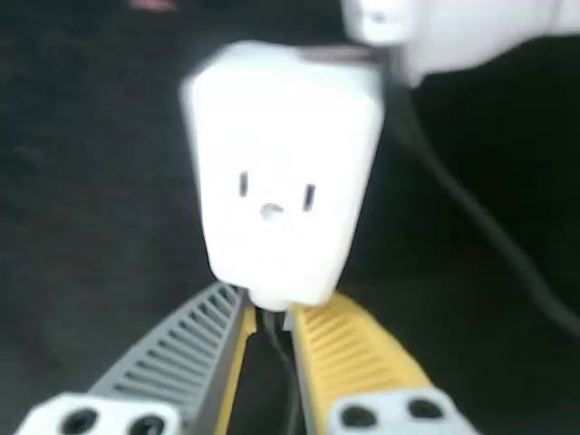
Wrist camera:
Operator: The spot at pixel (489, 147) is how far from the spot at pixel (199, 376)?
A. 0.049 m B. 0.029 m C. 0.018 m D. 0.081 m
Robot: D.
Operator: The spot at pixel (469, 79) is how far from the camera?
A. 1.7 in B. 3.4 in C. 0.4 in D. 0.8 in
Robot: B.
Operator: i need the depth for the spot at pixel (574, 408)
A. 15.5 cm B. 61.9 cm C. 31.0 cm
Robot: A.
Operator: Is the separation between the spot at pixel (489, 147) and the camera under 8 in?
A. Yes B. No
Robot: A.
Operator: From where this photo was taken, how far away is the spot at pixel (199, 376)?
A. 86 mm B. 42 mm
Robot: A.
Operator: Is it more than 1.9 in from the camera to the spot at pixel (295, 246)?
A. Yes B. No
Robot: A.
